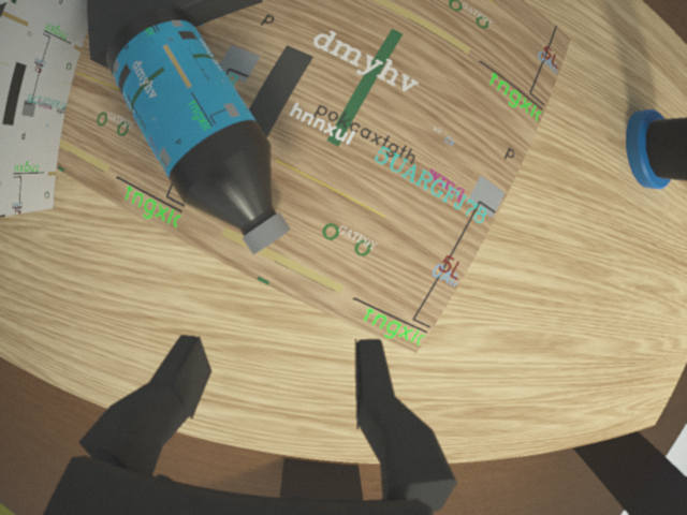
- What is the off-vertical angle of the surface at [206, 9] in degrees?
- 0°
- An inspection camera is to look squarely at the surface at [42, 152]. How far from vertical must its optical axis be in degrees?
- 90°
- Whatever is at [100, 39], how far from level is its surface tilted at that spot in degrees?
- 0°
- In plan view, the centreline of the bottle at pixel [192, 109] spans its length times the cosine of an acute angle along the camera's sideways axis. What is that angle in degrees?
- 58°
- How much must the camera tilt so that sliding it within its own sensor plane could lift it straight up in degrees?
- 77°
